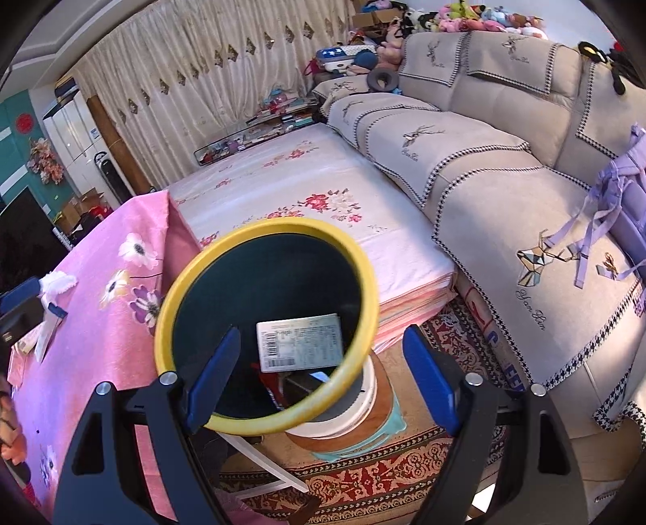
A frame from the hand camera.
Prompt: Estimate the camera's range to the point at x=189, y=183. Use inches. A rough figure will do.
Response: 76 inches

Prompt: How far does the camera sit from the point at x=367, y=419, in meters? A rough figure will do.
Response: 0.39 meters

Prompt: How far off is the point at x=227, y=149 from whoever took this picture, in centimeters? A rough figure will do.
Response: 209 centimeters

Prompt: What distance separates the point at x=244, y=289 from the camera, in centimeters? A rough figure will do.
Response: 32 centimeters

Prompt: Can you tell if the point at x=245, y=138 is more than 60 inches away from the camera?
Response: Yes

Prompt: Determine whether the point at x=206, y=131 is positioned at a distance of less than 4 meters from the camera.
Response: Yes

